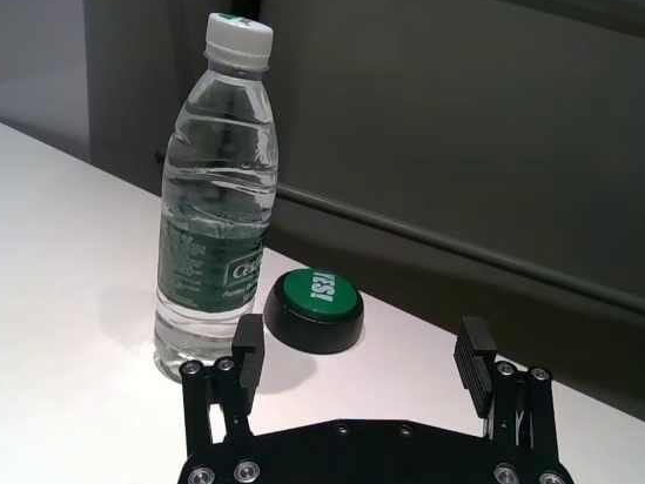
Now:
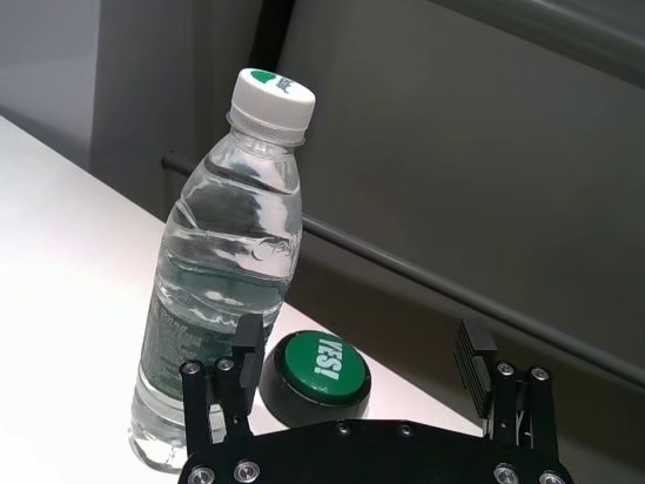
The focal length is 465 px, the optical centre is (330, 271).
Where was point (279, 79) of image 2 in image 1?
[241, 18]
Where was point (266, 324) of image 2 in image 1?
[257, 232]
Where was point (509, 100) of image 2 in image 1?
[472, 56]
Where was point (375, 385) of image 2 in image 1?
[367, 311]
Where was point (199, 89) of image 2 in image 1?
[181, 83]
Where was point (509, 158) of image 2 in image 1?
[479, 111]
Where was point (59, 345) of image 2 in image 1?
[85, 299]
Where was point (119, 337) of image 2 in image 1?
[136, 290]
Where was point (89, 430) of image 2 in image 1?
[121, 358]
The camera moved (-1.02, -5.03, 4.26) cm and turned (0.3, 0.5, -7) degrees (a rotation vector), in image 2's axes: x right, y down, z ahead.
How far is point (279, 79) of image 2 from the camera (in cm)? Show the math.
Same point in image 1: (241, 18)
Lens distortion: small
Without the rotation = (241, 18) rotated by (-0.3, -0.5, 7) degrees = (268, 12)
Shift in y = 12 − 79 = -67 px
Pixels from centre = 12 − 271 = -259 px
Depth = (focal length × move down − pixels from centre × move ahead) ÷ shift = (465 × (-5.03) − (-259) × 4.26) ÷ (-67) = (-2338.95 − (-1103.34)) ÷ (-67) = -1235.61 ÷ (-67) = 18.4 cm
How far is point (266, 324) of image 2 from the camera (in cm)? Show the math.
Same point in image 1: (257, 232)
Lens distortion: small
Without the rotation = (257, 232) rotated by (-0.3, -0.5, 7) degrees = (258, 226)
Shift in y = 226 − 324 = -98 px
Pixels from centre = 226 − 271 = -45 px
Depth = (focal length × move down − pixels from centre × move ahead) ÷ shift = (465 × (-5.03) − (-45) × 4.26) ÷ (-98) = (-2338.95 − (-191.7)) ÷ (-98) = -2147.25 ÷ (-98) = 21.9 cm
